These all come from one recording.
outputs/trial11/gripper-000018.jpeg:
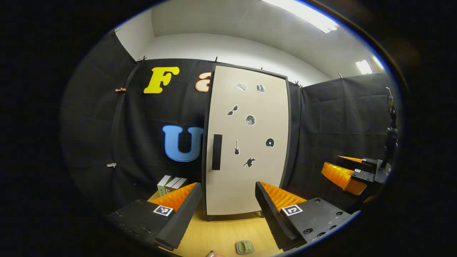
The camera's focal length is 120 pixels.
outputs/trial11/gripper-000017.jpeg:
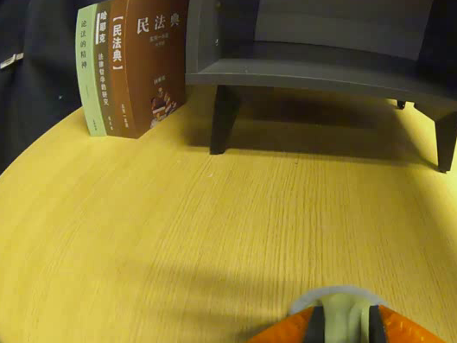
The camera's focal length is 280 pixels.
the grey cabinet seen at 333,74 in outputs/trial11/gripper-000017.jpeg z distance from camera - 28.3 centimeters
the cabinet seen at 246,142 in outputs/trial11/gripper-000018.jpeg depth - 46.9 centimeters
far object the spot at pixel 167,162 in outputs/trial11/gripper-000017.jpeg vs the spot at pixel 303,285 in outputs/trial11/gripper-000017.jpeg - the spot at pixel 167,162 in outputs/trial11/gripper-000017.jpeg
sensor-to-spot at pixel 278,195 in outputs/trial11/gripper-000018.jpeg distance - 10.1 centimeters
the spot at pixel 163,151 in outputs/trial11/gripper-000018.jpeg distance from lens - 76.5 centimeters
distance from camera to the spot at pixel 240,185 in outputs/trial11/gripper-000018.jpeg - 45.6 centimeters
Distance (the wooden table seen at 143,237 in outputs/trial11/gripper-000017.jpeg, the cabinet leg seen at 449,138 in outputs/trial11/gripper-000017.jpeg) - 39.5 centimeters
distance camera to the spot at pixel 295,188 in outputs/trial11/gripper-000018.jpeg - 100.1 centimeters
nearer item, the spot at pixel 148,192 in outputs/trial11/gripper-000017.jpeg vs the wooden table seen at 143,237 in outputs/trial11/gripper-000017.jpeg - the wooden table seen at 143,237 in outputs/trial11/gripper-000017.jpeg
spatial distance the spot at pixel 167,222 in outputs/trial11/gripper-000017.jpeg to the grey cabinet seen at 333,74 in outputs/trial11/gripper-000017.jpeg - 25.6 centimeters
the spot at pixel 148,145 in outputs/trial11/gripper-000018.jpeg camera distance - 72.3 centimeters
